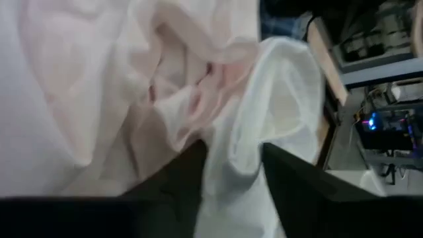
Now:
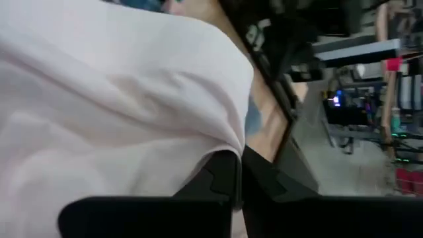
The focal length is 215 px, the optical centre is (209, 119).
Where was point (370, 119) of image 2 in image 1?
[414, 144]
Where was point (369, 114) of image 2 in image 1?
[412, 138]
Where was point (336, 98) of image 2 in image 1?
[371, 120]
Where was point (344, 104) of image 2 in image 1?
[381, 128]
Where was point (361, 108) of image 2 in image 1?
[403, 130]
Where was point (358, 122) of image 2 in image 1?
[400, 147]
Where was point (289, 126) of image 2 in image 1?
[331, 131]
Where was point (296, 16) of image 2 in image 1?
out of view
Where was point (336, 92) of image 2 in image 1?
[371, 114]
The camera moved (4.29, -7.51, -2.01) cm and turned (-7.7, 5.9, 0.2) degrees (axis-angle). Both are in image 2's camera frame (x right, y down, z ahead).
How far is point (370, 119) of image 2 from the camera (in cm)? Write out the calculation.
Match in image 1: (414, 144)
Lens distortion: small
Without the rotation = (414, 144) rotated by (7.7, -5.9, -0.2) degrees = (374, 113)
Disparity in y = 113 - 119 = -6 px, too small to triangulate
Depth ≈ 275.0 cm
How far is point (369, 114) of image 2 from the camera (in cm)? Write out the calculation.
Match in image 1: (412, 138)
Lens distortion: small
Without the rotation = (412, 138) rotated by (7.7, -5.9, -0.2) degrees = (373, 108)
Disparity in y = 108 - 114 = -6 px, too small to triangulate
Depth ≈ 273.4 cm
